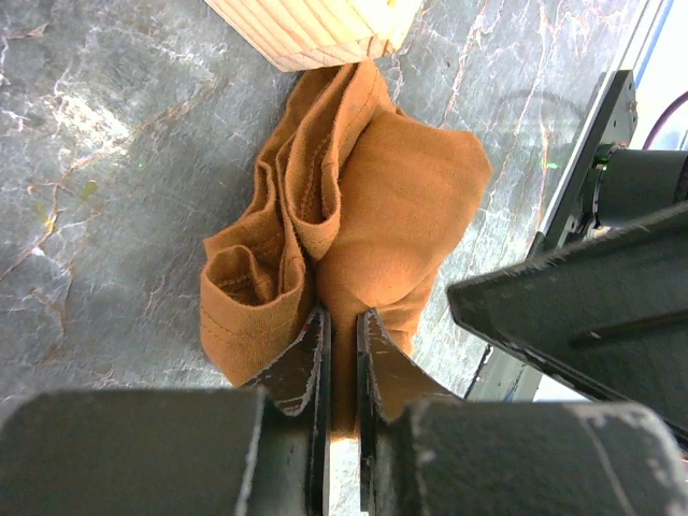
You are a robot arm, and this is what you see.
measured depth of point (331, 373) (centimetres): 12.5
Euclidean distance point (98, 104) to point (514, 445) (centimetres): 11.5
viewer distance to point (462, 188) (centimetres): 13.5
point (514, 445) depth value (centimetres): 3.1
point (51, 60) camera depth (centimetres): 9.4
